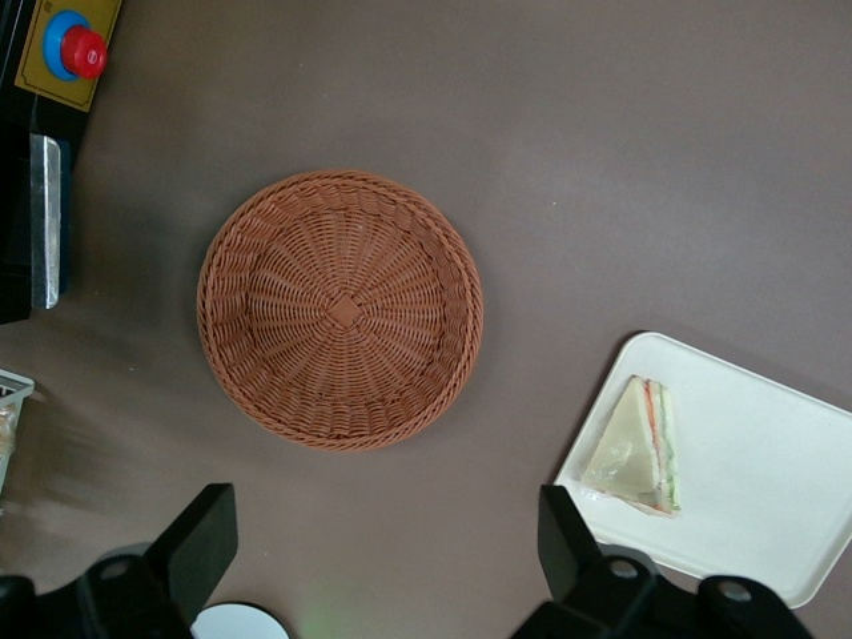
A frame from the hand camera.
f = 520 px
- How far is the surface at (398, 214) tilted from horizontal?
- 59 deg
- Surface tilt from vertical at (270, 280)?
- 88 deg
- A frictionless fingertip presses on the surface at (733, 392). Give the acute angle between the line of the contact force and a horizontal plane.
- 90 deg
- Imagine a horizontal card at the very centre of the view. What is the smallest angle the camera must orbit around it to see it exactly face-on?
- 11 deg
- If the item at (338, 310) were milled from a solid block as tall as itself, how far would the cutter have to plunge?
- 0.05 meters
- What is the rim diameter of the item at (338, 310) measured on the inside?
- 0.27 meters
